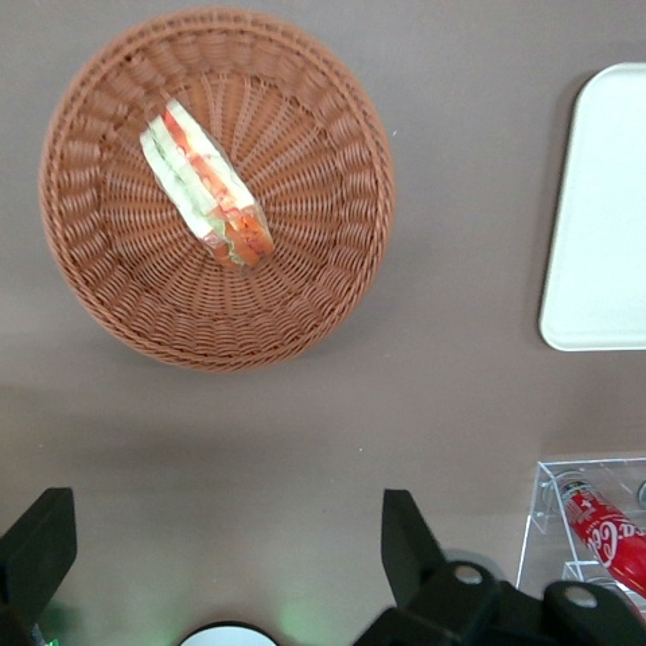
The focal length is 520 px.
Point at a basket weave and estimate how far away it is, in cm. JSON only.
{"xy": [292, 120], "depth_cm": 45.3}
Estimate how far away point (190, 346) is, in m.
0.48
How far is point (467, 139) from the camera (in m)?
0.47
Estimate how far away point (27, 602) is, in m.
0.12
